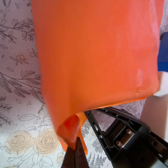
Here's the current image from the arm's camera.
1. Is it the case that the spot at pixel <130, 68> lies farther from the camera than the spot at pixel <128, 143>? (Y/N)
N
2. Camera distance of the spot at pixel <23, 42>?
10.6 centimetres
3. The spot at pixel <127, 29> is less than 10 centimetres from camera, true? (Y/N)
Y
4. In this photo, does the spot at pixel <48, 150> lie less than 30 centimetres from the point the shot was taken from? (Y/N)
Y
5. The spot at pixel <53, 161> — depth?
14.2 centimetres
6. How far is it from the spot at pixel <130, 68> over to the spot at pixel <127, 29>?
2.1 centimetres
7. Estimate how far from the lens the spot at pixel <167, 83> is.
12.5 centimetres
